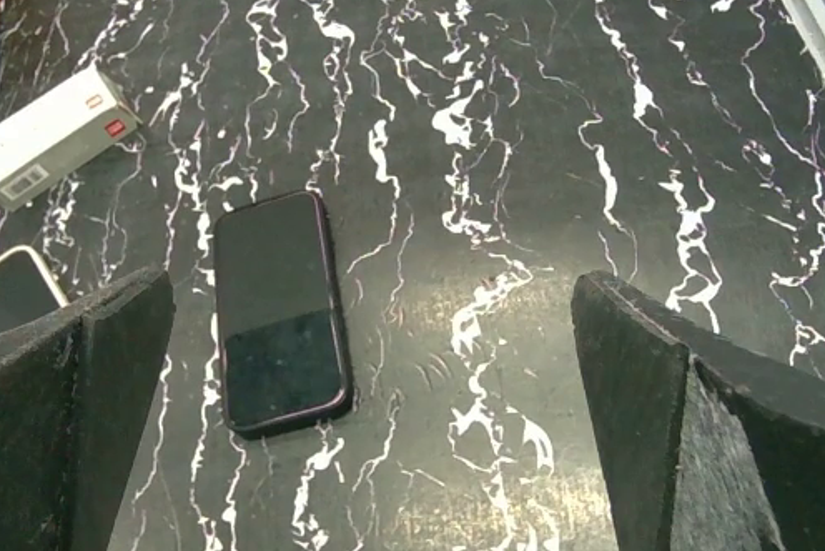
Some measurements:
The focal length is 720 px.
- Distance, please: fingertips to the phone near 283,357.
[a] 470 millimetres
[b] 771 millimetres
[c] 286 millimetres
- [c]
